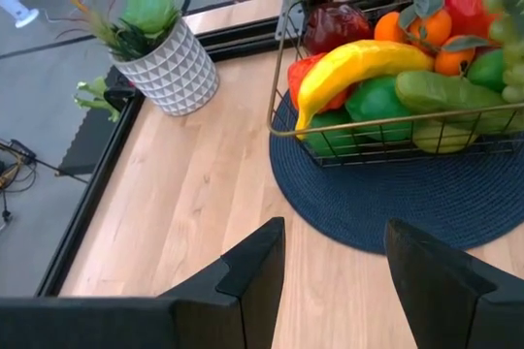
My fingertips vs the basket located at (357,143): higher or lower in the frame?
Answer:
lower
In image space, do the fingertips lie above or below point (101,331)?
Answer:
above
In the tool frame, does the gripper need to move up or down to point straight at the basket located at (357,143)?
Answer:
down
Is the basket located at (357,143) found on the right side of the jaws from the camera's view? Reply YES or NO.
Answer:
YES
